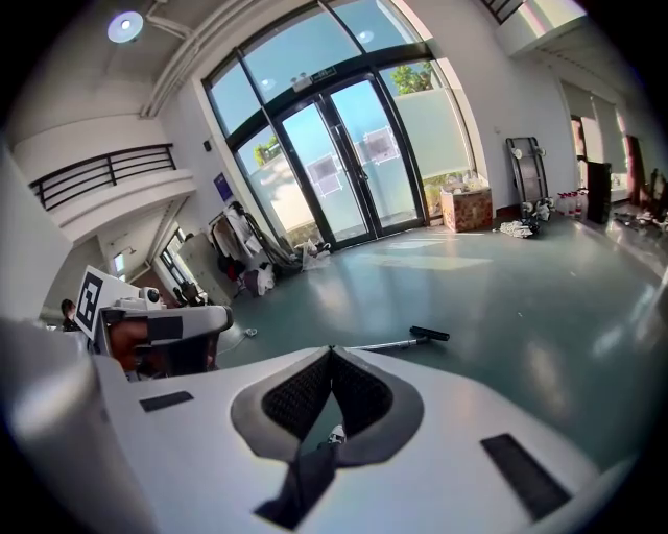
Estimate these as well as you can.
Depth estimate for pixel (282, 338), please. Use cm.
Along the camera's viewing axis, pixel (282, 338) is 138.3 centimetres out.
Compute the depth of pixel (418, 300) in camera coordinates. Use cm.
In camera coordinates, pixel (418, 300) has a depth of 113.5 centimetres.
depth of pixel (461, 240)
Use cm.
The depth of pixel (461, 240) is 152.8 centimetres.
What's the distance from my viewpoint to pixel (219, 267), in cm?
Pixel (219, 267) sits 271.5 centimetres from the camera.
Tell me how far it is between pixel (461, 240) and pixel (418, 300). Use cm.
Going straight from pixel (461, 240) to pixel (418, 300) covers 110.0 centimetres.
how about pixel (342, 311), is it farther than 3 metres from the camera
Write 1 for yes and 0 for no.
0
